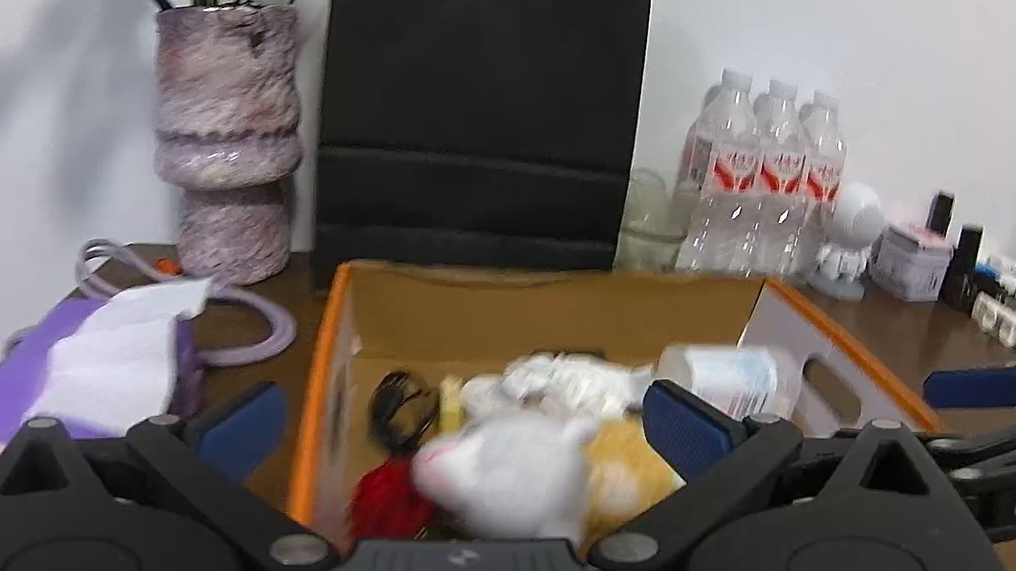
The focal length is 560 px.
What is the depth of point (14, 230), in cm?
55.1
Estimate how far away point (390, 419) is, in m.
0.311
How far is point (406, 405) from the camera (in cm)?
32.5
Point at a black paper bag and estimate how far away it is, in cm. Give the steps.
Location: (487, 62)
Edge pixels: (323, 92), (636, 122)
Size in the image = sqrt((636 - 323)^2 + (122 - 92)^2) = 314 px
Actual size ≈ 25.0 cm
Depth = focal length * actual size / size in the image = 560 * 25.0 / 314 = 44.6 cm
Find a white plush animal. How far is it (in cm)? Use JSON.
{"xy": [512, 477], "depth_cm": 17.4}
